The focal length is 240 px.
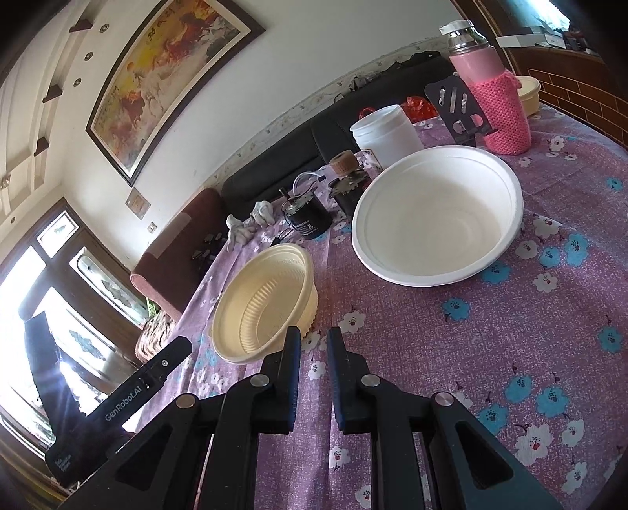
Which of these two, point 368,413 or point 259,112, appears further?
point 259,112

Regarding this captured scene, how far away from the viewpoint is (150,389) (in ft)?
0.392

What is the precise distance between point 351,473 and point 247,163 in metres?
1.873

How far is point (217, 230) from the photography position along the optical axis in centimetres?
166.0

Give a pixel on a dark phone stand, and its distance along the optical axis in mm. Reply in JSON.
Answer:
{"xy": [457, 112], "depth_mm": 190}

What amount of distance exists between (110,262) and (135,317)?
0.850 metres

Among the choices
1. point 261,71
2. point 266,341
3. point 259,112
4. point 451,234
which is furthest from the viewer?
point 259,112

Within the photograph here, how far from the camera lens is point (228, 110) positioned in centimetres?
136.9

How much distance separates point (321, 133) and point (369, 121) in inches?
43.33

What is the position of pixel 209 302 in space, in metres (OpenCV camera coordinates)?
(-0.209, 0.065, 0.467)

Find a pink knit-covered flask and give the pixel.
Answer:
(497,102)

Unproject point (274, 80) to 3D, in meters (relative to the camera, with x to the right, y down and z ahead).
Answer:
(-0.231, -1.250, 1.205)

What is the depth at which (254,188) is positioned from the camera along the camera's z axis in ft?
5.002

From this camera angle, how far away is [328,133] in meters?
1.207

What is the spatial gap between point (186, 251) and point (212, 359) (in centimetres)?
130.4

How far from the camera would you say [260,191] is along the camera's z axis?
60.08 inches

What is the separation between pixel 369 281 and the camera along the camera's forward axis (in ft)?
0.766

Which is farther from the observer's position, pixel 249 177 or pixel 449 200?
pixel 249 177

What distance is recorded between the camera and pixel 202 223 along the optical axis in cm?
159.3
